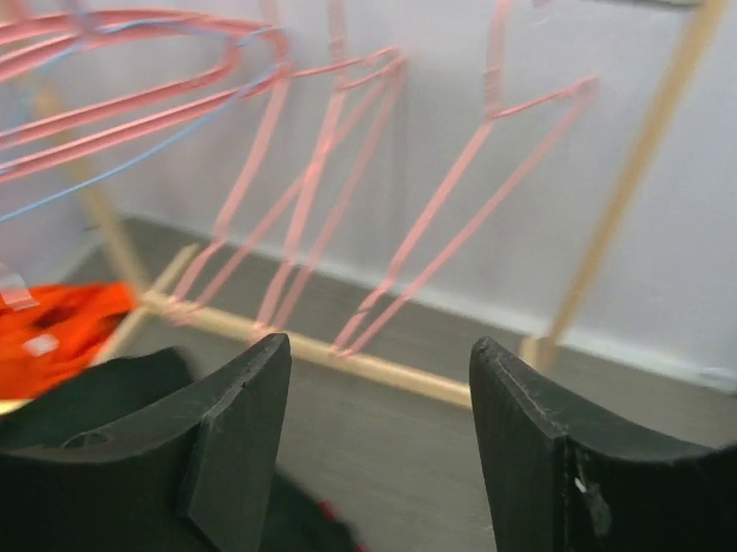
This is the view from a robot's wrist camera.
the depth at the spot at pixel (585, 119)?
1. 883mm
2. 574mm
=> 2
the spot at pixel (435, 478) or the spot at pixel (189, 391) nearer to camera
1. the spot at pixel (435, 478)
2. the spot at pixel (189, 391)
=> 2
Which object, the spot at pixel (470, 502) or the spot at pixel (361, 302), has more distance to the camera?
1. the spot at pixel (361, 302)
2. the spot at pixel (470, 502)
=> 1
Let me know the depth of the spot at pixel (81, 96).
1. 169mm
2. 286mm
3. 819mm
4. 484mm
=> 3
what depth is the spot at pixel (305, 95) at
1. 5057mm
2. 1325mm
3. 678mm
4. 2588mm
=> 3
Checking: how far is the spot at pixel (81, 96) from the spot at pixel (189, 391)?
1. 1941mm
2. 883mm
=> 2
